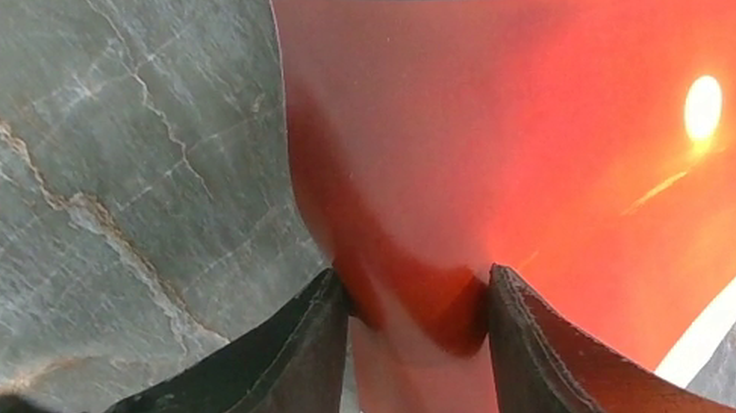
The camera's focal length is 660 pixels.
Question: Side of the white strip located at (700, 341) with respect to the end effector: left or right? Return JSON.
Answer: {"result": "right"}

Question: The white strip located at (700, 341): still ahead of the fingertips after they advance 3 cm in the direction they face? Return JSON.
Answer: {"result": true}

